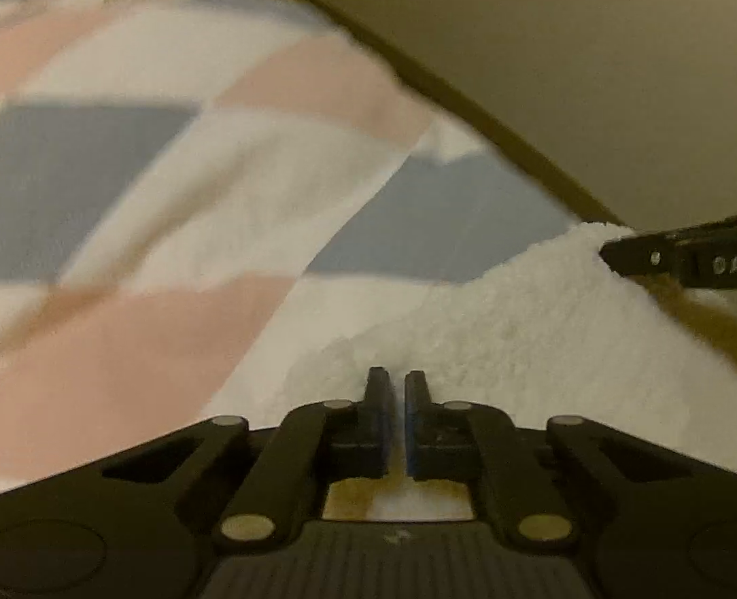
Along the camera's viewing axis, the point at (2, 114) is 25.0 cm out.
The distance between the lens and the point at (5, 5) is 45.4 cm.
The point at (435, 60) sits 141.8 cm from the camera.
Measured from the camera, the point at (144, 309) is 23.4 cm away.
The point at (682, 81) and the point at (442, 173) sit about 88.7 cm from each other.
Looking through the camera, the point at (682, 81) is about 84.8 cm away.
